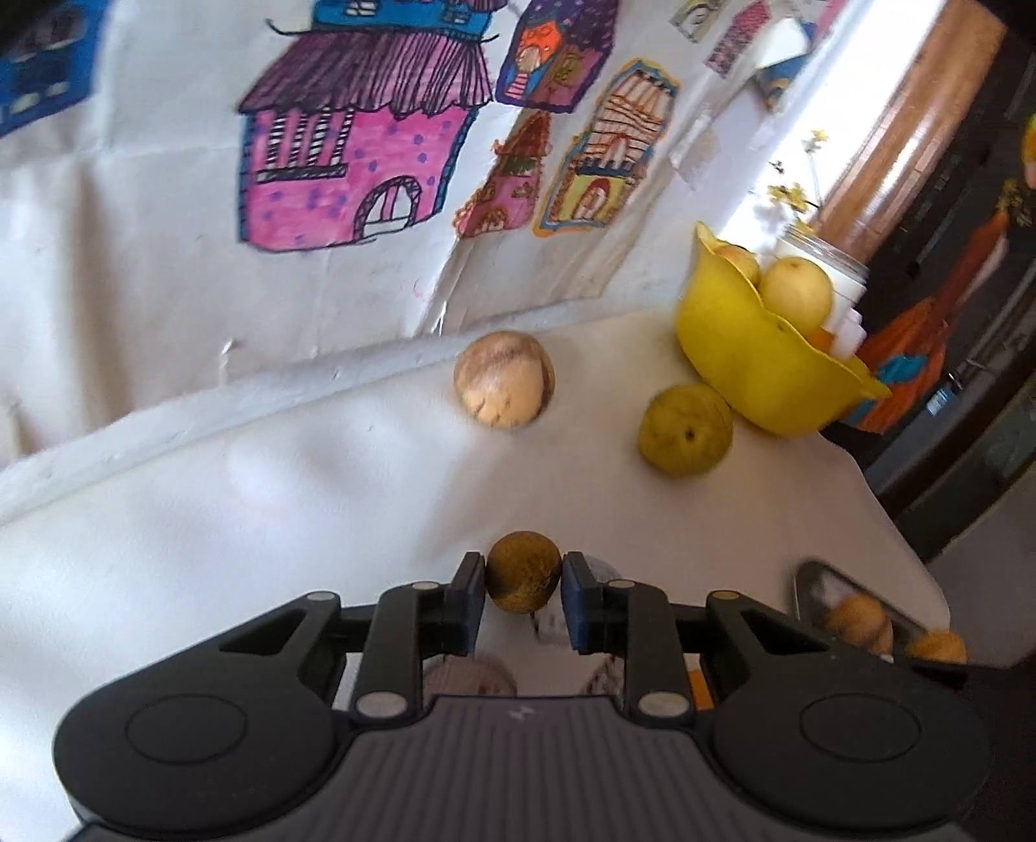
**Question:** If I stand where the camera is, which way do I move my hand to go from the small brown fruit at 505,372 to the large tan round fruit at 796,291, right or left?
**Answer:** right

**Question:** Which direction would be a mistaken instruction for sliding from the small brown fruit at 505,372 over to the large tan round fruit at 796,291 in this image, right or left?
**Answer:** left

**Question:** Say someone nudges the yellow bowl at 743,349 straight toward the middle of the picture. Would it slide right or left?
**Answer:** left

